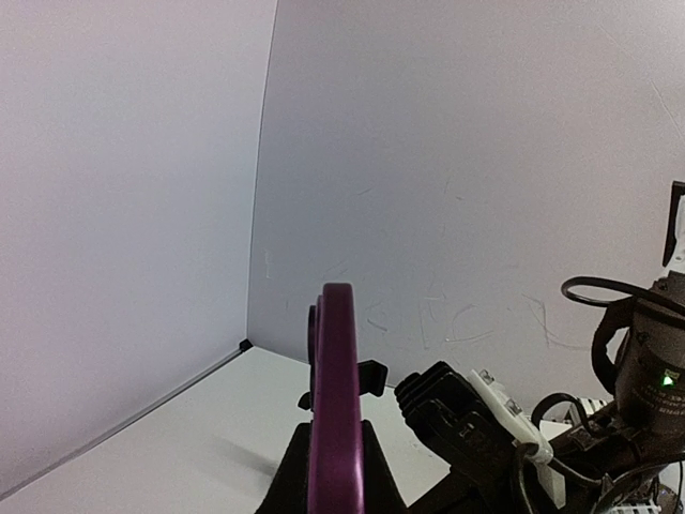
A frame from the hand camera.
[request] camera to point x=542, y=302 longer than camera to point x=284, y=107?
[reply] no
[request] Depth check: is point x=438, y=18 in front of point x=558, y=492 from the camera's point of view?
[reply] no
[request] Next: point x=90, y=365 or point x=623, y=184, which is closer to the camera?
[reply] point x=90, y=365
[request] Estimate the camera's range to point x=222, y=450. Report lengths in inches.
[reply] 18.3
